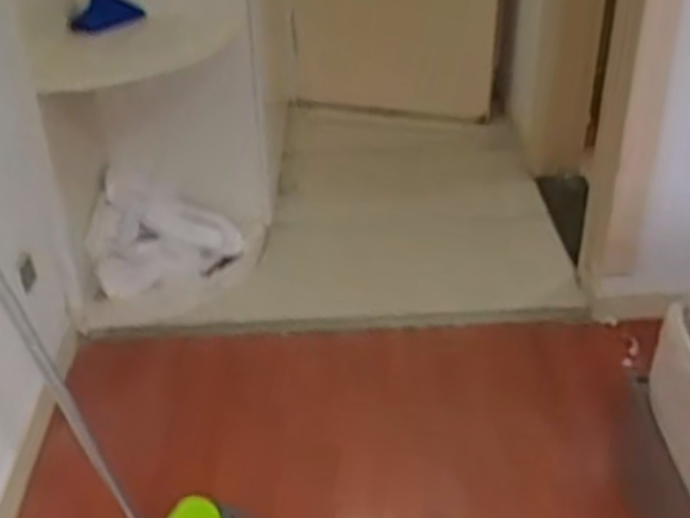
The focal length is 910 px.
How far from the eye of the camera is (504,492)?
78.57 inches

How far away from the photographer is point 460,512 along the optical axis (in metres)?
1.939

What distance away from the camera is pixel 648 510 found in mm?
2006

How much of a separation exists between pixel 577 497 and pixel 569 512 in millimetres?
48

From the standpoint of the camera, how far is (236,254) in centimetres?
265.3

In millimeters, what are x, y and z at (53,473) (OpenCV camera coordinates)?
(-569, 418, 1748)

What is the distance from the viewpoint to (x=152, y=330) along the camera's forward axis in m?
2.453

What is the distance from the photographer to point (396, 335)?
234.3 cm

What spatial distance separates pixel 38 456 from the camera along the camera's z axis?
1731mm

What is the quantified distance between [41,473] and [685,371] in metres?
1.203

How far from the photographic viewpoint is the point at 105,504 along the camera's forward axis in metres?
1.770

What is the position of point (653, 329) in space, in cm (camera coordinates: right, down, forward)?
(80.8, 18.6, 239.6)

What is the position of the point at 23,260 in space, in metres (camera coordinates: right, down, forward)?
(-0.755, 0.005, 2.125)

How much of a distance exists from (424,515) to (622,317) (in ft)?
2.824

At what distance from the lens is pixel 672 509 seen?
2013 mm
